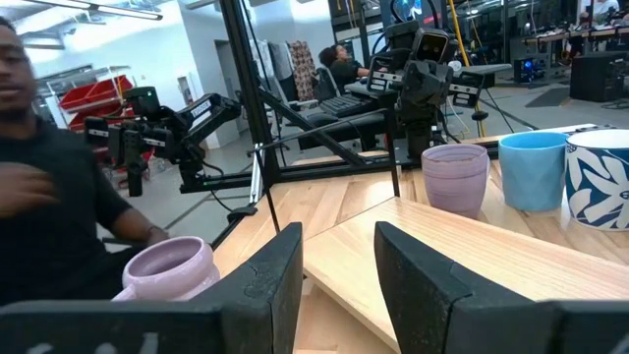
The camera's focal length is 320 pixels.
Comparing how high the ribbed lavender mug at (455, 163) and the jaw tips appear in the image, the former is higher.
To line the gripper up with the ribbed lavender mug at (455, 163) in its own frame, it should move 18.0 cm right and 7.4 cm down.
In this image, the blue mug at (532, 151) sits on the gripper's right.
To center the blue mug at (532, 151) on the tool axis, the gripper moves 28.4 cm right and 6.0 cm down.
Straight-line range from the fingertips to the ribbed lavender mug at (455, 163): 36.4 cm.
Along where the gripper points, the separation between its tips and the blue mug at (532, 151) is 31.4 cm.
